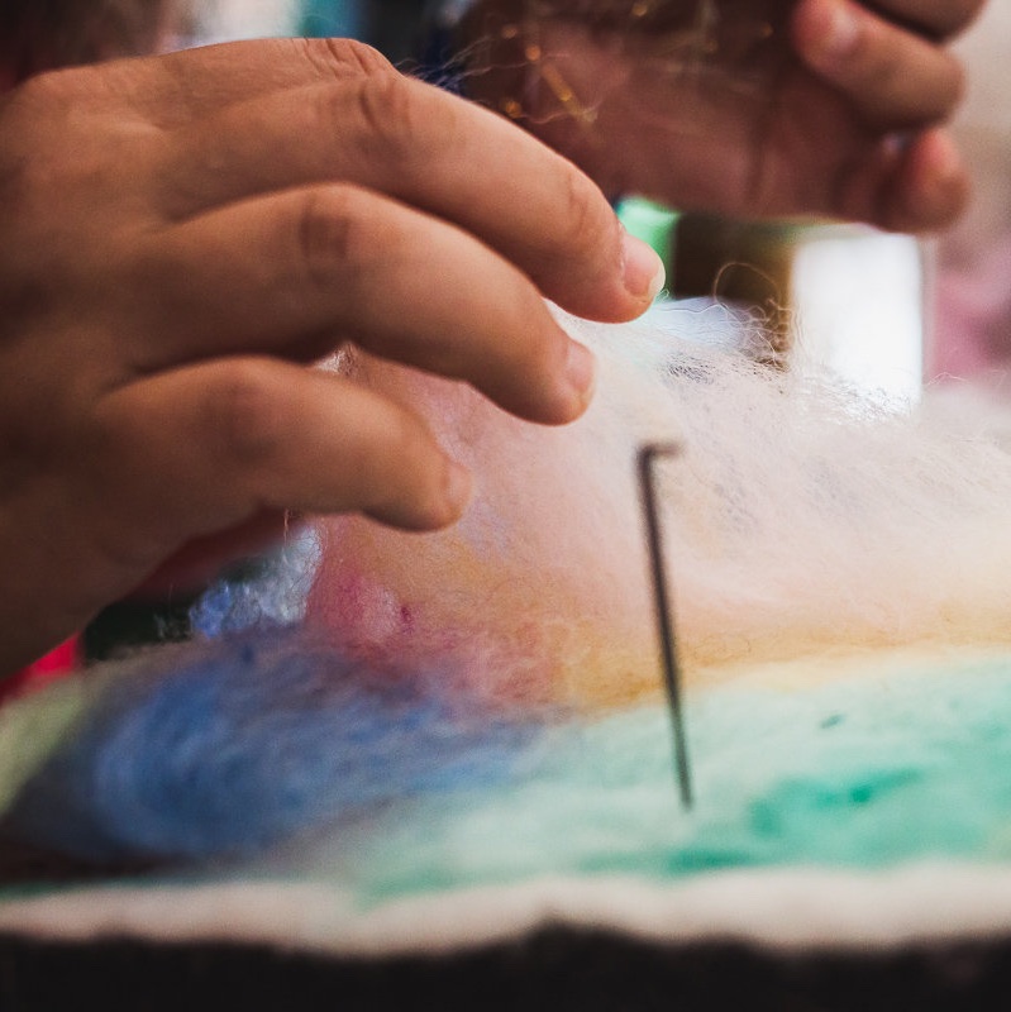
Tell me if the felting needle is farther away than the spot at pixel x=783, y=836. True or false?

true

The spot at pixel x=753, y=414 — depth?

218 mm

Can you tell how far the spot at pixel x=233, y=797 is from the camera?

197 mm

